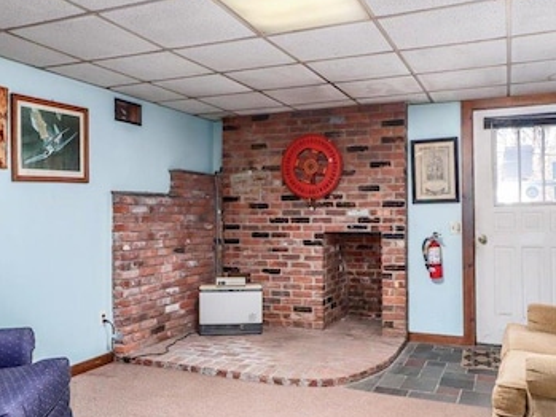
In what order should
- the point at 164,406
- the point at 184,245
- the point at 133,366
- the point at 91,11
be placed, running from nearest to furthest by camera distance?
the point at 91,11 → the point at 164,406 → the point at 133,366 → the point at 184,245

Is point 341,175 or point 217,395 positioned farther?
point 341,175

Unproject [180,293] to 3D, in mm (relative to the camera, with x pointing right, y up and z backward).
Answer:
(-946, -834, -5094)

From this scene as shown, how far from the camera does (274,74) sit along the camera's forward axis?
12.8ft

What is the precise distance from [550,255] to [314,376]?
2.46 metres

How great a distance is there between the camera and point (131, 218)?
14.8 feet

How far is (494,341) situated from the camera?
4.77 m

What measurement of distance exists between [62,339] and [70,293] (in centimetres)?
34

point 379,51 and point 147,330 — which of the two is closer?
point 379,51

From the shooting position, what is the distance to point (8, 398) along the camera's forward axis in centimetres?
217

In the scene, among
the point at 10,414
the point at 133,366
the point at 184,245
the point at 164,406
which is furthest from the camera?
the point at 184,245

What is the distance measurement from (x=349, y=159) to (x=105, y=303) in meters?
2.61

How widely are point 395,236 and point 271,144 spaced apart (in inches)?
62.2

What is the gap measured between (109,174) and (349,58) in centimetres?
218

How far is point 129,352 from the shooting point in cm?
437

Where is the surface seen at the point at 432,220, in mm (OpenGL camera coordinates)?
(1461, -116, -4954)

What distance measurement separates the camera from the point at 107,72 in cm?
386

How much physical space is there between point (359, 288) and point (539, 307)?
8.64ft

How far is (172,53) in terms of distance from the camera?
341 centimetres

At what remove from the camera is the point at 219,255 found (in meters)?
5.68

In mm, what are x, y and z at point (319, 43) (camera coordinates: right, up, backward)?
(254, 1008, -3229)

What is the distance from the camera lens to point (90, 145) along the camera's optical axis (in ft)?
13.6
